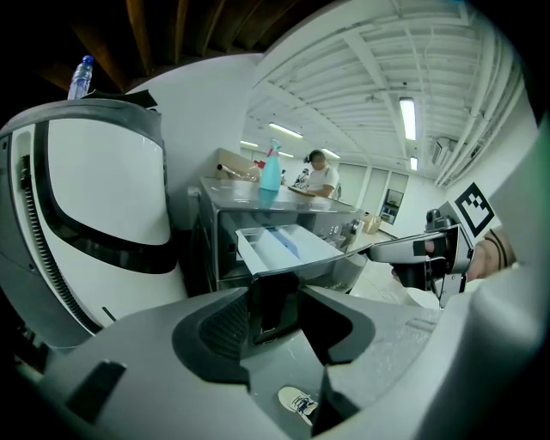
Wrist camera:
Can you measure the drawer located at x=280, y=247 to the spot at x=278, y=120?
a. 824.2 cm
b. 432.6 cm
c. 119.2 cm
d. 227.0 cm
b

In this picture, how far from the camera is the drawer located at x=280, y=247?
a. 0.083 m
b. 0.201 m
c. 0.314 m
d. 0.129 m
b

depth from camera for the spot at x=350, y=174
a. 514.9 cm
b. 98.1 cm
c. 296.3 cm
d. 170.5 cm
a

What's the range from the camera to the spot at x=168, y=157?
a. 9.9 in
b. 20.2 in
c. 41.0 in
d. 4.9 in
c

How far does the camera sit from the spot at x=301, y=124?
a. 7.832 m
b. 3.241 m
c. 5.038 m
b

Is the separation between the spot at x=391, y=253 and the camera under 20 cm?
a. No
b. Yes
b

